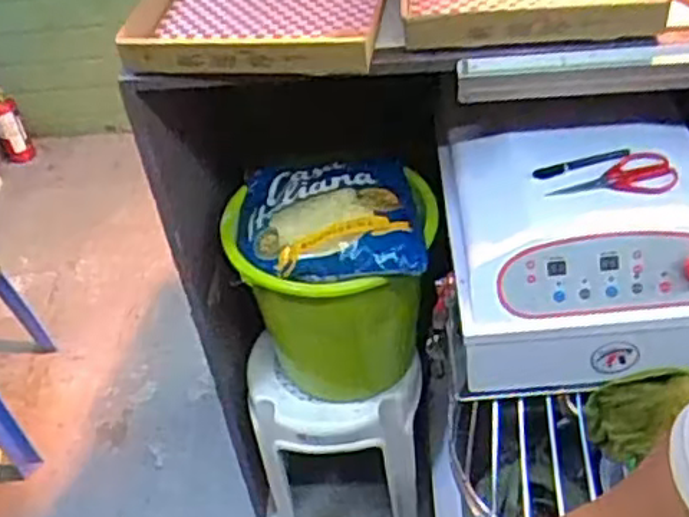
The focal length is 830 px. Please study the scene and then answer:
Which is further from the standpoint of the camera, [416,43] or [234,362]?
[234,362]

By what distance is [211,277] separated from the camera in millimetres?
1401

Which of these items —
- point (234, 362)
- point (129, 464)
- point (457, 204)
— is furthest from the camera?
point (129, 464)

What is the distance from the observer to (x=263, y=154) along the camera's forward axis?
4.576ft

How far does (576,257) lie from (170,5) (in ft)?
2.187

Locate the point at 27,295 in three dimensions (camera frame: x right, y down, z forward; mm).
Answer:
(-869, 100, 2297)

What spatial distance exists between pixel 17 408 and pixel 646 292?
1647 millimetres

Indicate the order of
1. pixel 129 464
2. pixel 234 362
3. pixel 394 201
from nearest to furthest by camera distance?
1. pixel 394 201
2. pixel 234 362
3. pixel 129 464

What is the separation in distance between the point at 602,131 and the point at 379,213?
33.6 cm

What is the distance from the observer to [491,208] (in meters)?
1.068

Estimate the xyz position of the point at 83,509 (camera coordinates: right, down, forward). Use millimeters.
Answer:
(-574, 552, 1842)

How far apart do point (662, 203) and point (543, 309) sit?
20.4 centimetres

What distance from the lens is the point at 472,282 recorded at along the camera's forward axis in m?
1.038

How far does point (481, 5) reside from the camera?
1082mm

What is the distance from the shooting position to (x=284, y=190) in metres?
1.302

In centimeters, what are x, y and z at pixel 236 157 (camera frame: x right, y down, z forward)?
(-17.4, -16.2, 133.5)

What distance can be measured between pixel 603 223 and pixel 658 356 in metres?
0.184

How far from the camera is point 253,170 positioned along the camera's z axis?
1.360 meters

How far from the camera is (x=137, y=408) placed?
2.032m

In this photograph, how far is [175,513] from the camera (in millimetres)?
1800

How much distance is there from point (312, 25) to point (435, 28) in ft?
0.543

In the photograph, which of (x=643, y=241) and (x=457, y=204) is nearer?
(x=643, y=241)
